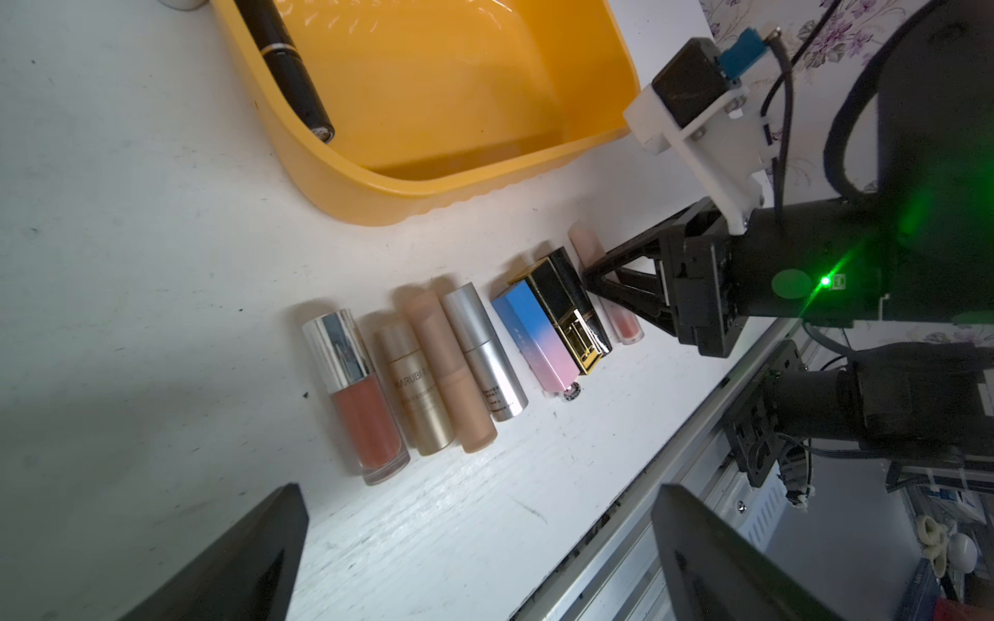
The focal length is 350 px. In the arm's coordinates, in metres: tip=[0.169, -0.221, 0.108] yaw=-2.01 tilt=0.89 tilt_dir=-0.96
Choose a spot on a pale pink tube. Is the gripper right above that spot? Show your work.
Pale pink tube: pixel (585, 240)
Going straight down, the gripper lands at: (401, 465)
Gap right in the picture ≈ 0.140 m
Gap up in the picture ≈ 0.143 m
Picture right, in the arm's axes = (cos(yaw), sin(yaw)) = (cos(-2.01), sin(-2.01)) = (-0.425, -0.905)
Picture up, in the arm's axes = (-sin(yaw), cos(yaw)) = (0.905, -0.425)
Move = gap right · picture right + gap up · picture up = 0.140 · (-0.425, -0.905) + 0.143 · (0.905, -0.425) = (0.070, -0.187) m
New position = tip + move = (0.169, -0.221) + (0.070, -0.187) = (0.239, -0.408) m
Length of the move = √(0.070² + (-0.187)²) = 0.200 m
Lined up (within 0.02 m)? 0.200 ≥ 0.02, so no
